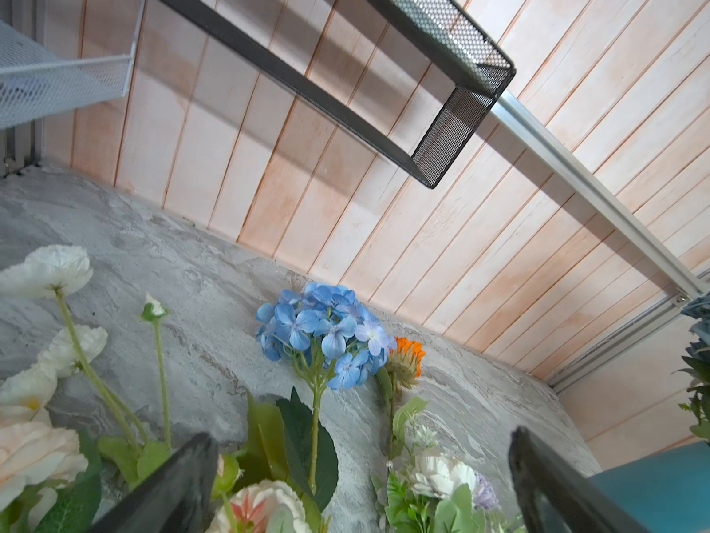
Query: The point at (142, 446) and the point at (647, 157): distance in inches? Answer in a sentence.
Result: From the point at (142, 446) to the point at (647, 157) it is 31.6 inches.
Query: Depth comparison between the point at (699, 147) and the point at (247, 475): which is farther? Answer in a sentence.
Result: Of the point at (699, 147) and the point at (247, 475), the one with the larger depth is the point at (699, 147).
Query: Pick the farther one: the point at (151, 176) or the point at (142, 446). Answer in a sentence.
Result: Given the point at (151, 176) and the point at (142, 446), the farther one from the lens is the point at (151, 176).
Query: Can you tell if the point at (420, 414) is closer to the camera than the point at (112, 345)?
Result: no
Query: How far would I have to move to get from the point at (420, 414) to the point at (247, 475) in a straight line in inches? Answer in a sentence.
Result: The estimated distance from the point at (247, 475) to the point at (420, 414) is 11.1 inches.
